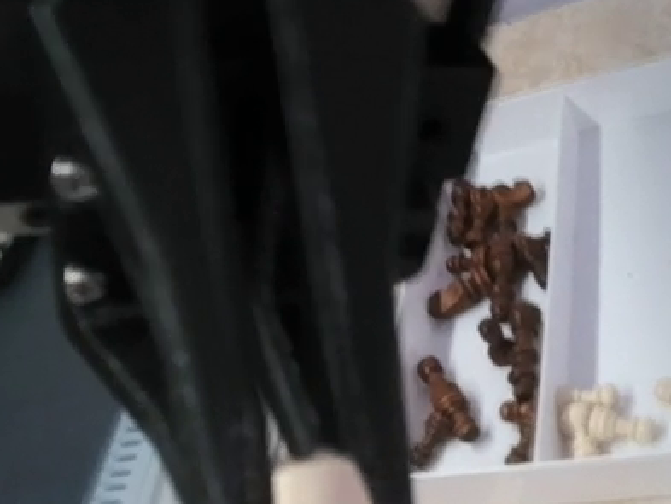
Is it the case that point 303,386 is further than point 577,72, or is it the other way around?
point 577,72

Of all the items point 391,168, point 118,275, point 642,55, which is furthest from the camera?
point 642,55

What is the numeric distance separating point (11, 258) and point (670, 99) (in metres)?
0.60

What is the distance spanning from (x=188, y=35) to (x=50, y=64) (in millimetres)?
18

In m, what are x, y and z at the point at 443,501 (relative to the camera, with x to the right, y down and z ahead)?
(0.048, 0.111, 0.377)

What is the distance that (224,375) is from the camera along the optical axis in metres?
0.09

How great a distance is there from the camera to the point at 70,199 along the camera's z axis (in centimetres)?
12.2

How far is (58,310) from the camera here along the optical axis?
138 millimetres

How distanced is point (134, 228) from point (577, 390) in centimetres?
33.3

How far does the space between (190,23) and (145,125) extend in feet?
0.06

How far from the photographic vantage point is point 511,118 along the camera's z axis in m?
0.54

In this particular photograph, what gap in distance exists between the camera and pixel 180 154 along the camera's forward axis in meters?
0.10

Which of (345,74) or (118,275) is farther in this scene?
(118,275)

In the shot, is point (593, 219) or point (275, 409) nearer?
point (275, 409)

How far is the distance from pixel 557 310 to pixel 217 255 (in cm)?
34.9

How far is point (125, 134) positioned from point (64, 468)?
49.8 cm

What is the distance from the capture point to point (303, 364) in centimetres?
10.1

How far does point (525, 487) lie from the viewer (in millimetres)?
353

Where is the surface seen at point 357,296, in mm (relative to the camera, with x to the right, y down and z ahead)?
(3, 5, 99)

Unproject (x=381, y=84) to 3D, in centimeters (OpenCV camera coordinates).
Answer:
(0.6, -2.2, 11.5)

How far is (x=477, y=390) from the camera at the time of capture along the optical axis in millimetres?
430

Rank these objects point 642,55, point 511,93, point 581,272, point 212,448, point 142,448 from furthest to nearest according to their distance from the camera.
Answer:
point 511,93, point 642,55, point 142,448, point 581,272, point 212,448

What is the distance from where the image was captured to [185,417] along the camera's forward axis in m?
0.09
